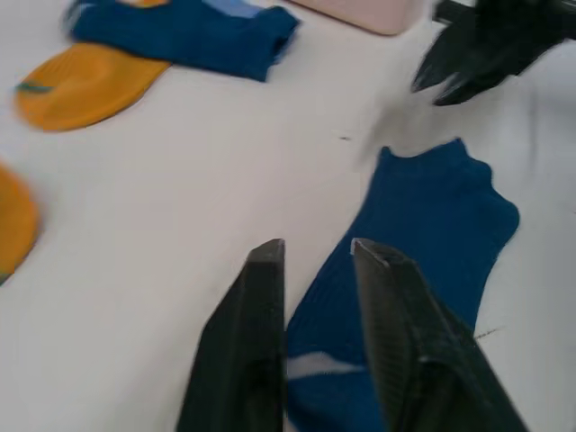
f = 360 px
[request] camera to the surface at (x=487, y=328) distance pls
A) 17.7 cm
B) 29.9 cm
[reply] A)
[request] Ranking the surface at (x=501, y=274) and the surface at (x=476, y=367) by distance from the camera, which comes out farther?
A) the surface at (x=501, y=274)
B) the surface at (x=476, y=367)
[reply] A)
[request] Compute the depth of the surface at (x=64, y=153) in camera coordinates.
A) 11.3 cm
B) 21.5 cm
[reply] B)
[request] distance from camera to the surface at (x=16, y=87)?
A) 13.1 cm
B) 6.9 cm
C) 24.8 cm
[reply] C)
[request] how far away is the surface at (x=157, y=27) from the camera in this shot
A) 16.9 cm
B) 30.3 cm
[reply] B)
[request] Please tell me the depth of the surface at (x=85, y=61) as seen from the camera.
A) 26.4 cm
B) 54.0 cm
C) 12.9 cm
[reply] A)
